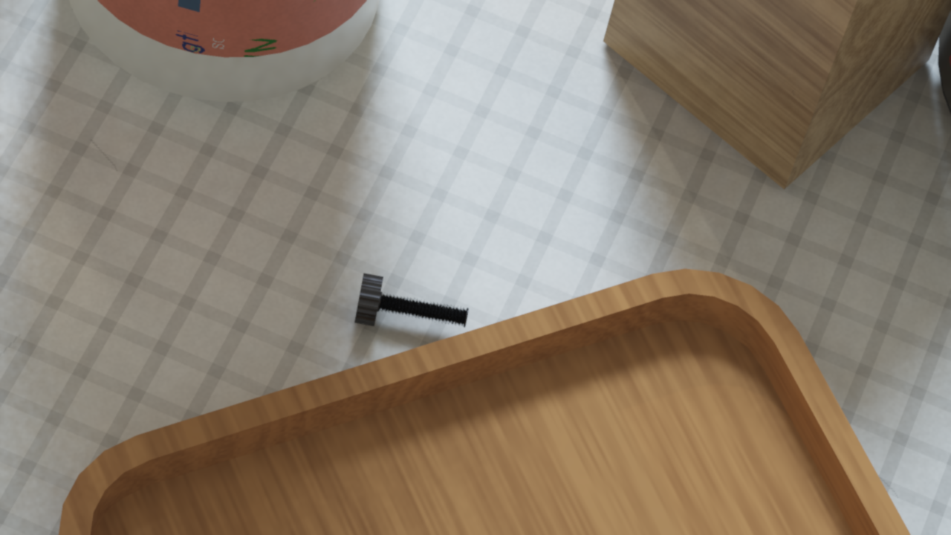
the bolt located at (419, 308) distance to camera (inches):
23
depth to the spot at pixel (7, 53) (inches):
24
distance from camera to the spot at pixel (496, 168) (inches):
24
